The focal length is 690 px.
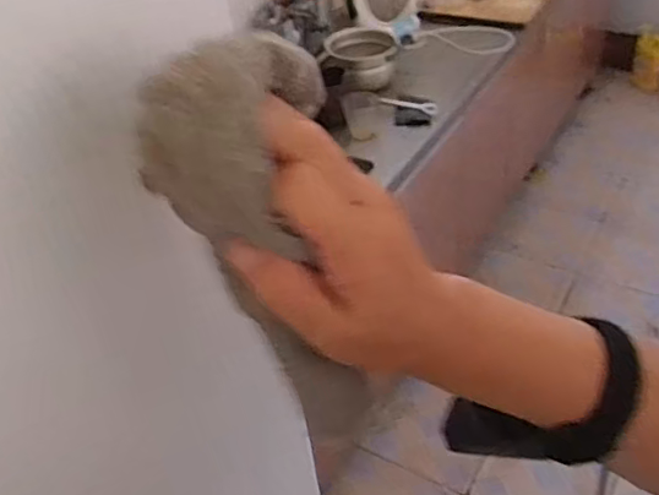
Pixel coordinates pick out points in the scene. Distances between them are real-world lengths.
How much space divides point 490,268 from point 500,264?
1.54 inches

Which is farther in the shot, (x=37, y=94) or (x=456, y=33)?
(x=456, y=33)

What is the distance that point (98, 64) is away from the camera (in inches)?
11.64

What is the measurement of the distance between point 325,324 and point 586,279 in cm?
206.7

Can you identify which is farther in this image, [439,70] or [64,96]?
[439,70]

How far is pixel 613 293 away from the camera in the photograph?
209.8 centimetres

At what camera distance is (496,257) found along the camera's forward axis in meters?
2.399

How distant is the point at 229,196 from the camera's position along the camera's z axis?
24.0 centimetres

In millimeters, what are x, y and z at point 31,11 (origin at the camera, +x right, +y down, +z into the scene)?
(-115, -91, 269)

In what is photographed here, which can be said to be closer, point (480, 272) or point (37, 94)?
point (37, 94)

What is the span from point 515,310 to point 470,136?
213.1 cm

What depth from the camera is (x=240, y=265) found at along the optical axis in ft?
0.854

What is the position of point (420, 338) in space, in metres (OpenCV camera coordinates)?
(0.038, 0.038, 0.291)

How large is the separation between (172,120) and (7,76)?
0.249ft

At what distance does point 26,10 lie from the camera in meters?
0.267

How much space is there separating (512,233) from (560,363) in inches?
85.09

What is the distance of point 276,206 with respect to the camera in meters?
0.244

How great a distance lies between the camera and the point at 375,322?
278 millimetres

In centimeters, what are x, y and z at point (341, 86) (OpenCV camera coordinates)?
(2.8, -38.2, 165.0)

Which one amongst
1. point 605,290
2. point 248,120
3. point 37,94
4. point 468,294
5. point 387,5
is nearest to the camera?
point 248,120

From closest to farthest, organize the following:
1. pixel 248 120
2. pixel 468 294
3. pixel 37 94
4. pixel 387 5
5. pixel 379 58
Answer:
1. pixel 248 120
2. pixel 37 94
3. pixel 468 294
4. pixel 379 58
5. pixel 387 5

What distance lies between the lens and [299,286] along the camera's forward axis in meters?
0.265

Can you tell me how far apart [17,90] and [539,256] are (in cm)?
223.0
